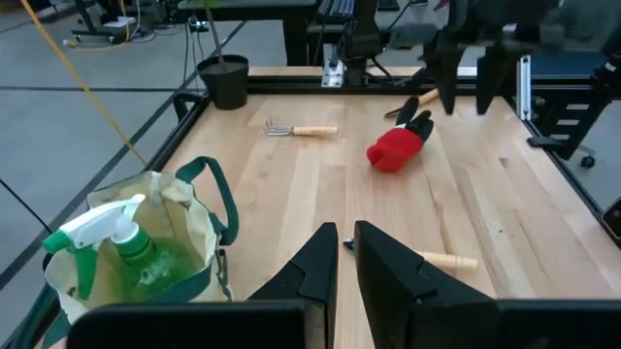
gap fingertips the red-black gloves at (398, 145) (m): 0.446
L/R of the green spray bottle at (119, 241) w.r.t. gripper: left
Vertical fingertip aim correction toward the green spray bottle at (119, 241) (wrist cam): down
the green spray bottle at (119, 241) depth (m): 0.318
